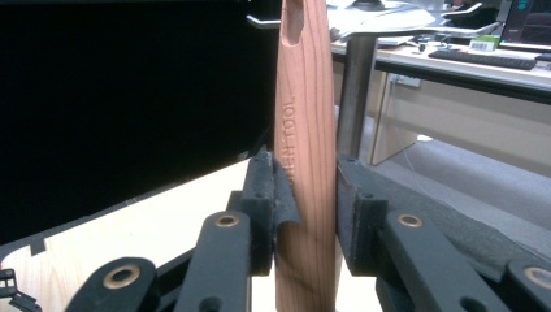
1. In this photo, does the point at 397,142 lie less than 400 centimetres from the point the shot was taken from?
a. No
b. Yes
b
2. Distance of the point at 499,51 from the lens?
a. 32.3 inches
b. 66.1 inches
b
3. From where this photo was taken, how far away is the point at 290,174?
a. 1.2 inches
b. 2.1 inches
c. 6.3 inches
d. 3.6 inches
d
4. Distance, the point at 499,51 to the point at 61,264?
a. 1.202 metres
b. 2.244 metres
b
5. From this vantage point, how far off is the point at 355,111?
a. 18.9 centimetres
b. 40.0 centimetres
a
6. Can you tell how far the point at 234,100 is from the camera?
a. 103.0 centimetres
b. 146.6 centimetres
a
